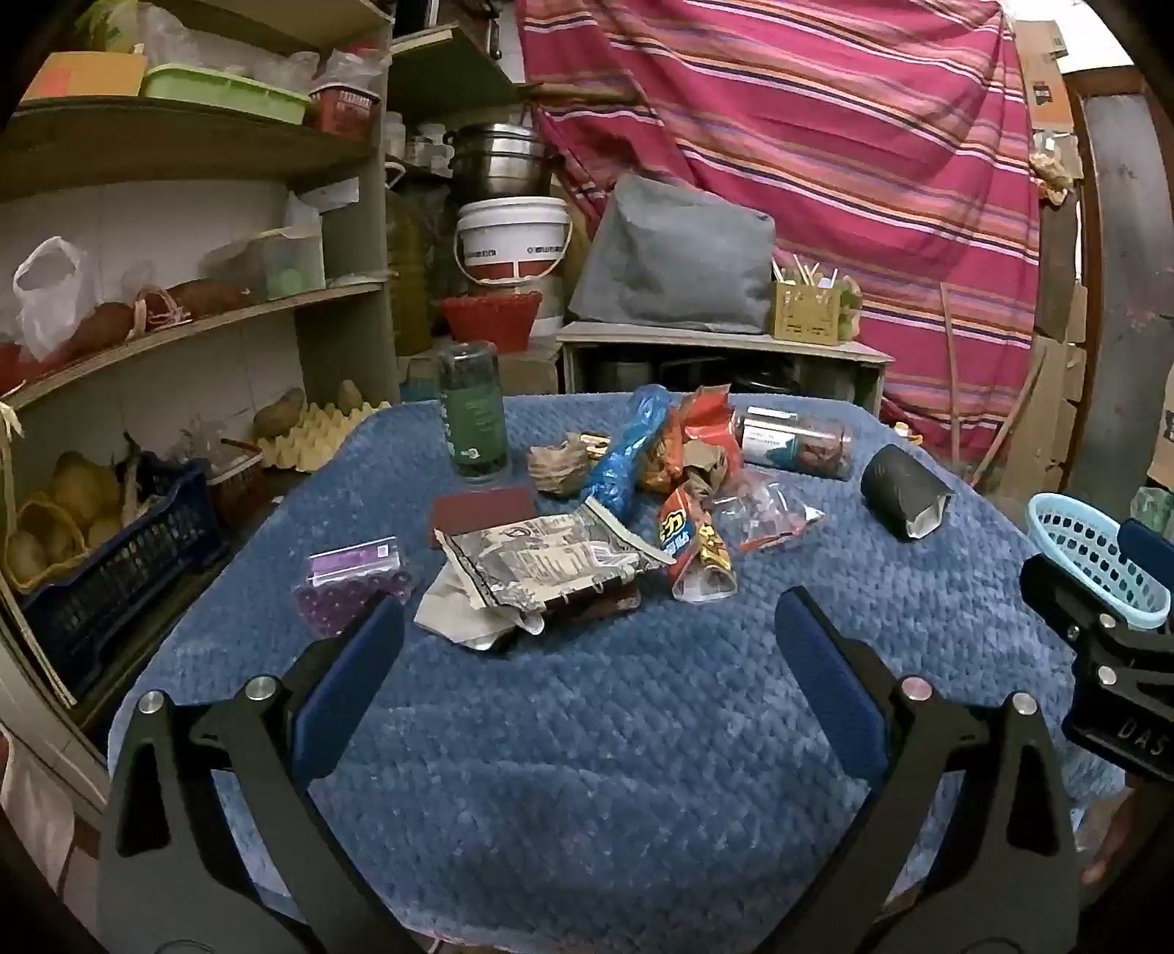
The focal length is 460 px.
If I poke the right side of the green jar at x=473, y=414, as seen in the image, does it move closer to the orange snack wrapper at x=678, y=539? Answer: no
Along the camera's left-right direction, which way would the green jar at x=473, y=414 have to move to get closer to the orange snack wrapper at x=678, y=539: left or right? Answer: right
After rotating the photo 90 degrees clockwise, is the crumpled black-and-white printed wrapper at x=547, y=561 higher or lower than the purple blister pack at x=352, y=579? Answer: lower
